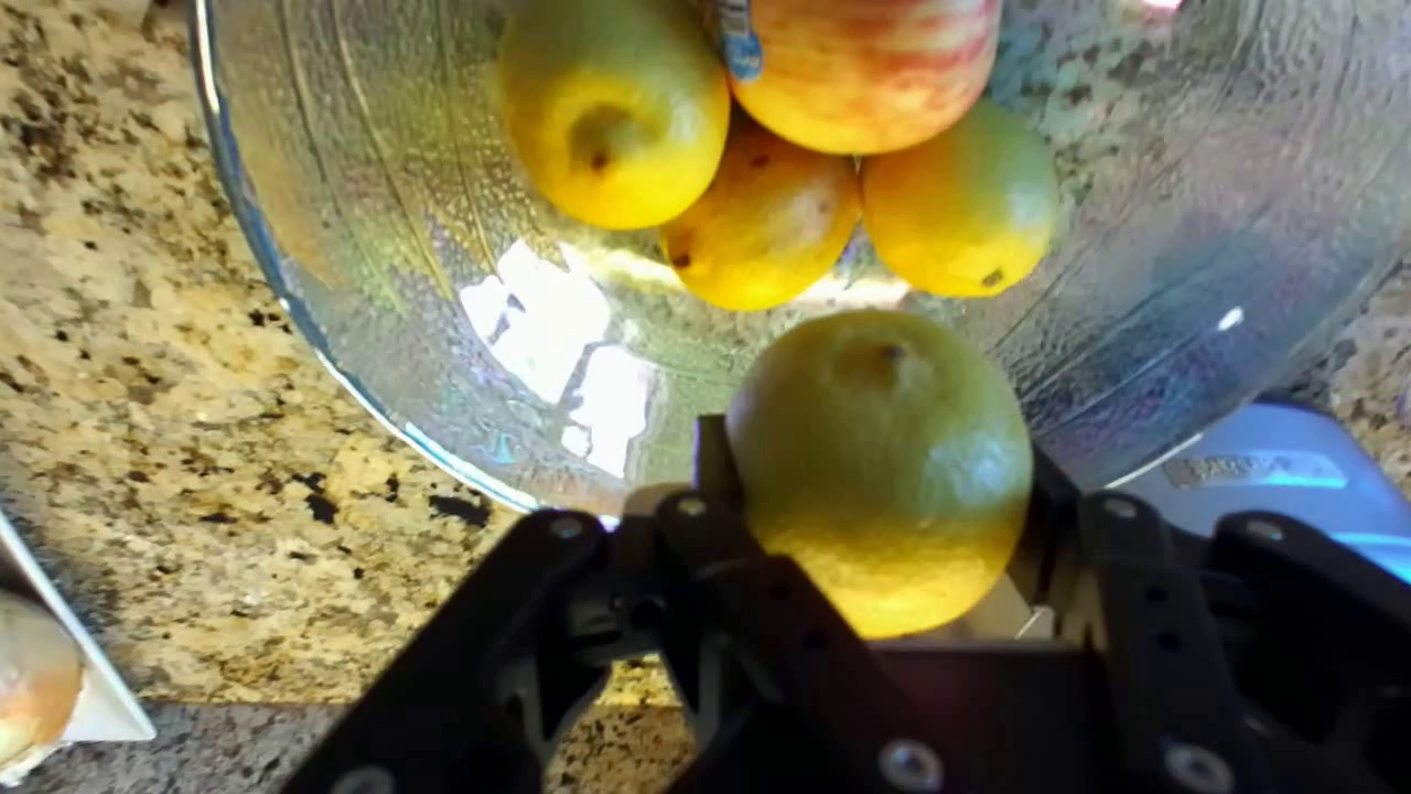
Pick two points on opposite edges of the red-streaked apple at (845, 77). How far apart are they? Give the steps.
Actual size ≈ 6.3 cm
Endpoints: (730, 77), (988, 77)
Apparent size = 988 - 730 = 258 px
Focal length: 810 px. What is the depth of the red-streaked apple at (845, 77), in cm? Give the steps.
Depth = focal length * actual size / apparent size = 810 * 6.3 / 258 = 19.8 cm
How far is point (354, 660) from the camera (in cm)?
48.8
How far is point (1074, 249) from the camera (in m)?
0.310
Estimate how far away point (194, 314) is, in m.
0.315
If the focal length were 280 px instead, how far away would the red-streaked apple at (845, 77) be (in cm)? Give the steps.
Depth = focal length * actual size / apparent size = 280 * 6.3 / 258 = 6.8 cm
